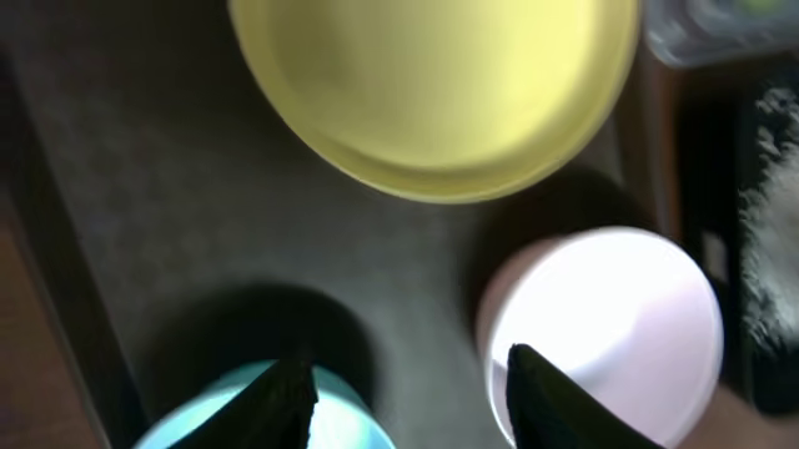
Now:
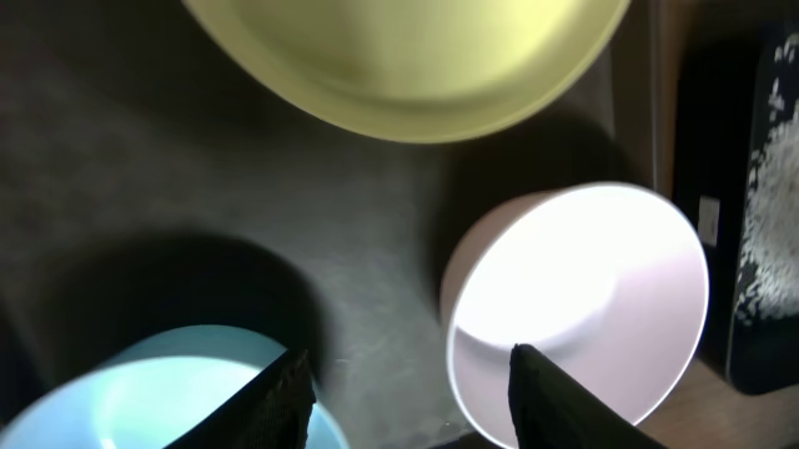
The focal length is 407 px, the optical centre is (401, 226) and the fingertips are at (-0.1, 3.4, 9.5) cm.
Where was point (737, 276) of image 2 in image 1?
[746, 302]
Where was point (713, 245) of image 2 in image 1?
[722, 277]
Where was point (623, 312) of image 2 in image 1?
[644, 342]
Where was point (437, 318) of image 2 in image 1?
[475, 354]
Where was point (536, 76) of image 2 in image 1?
[543, 143]
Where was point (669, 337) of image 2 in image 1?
[687, 362]
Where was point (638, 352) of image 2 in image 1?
[661, 378]
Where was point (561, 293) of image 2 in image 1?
[585, 327]
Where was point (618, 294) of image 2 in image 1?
[638, 326]
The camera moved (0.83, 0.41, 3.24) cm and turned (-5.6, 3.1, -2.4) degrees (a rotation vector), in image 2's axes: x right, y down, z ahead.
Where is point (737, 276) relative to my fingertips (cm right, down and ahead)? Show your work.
In image 1: (746, 302)
Lens distortion: small
Without the rotation = (746, 302) rotated by (5.6, -3.1, 2.4) degrees = (703, 272)
Shift in x = 703 - 737 = -34 px
Pixels from centre = 703 - 401 = 302 px
Depth = (focal length * move right - pixels from centre * move ahead) / shift = (407 * 0.83 - 302 * 3.24) / (-34) = (337.81 - 978.48) / (-34) = -640.67 / (-34) = 18.8 cm
Right of the camera ~ 15.7 cm
Down from the camera ~ 2.4 cm
From the fingertips = (right, down, depth) - fingertips = (15.7, 2.4, 18.8) - (-0.1, 3.4, 9.5) = (15.8, -1.0, 9.3) cm
Between the fingers? no
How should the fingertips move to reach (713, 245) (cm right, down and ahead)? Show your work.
In image 1: (722, 277)
Lens distortion: small
Without the rotation = (722, 277) rotated by (5.6, -3.1, 2.4) degrees = (684, 248)
Shift in x = 684 - 713 = -29 px
Pixels from centre = 684 - 401 = 283 px
Depth = (focal length * move right - pixels from centre * move ahead) / shift = (407 * 0.83 - 283 * 3.24) / (-29) = (337.81 - 916.92) / (-29) = -579.11 / (-29) = 20.0 cm
Right of the camera ~ 15.6 cm
Down from the camera ~ 0.9 cm
From the fingertips = (right, down, depth) - fingertips = (15.6, 0.9, 20.0) - (-0.1, 3.4, 9.5) = (15.7, -2.5, 10.5) cm
Between the fingers? no
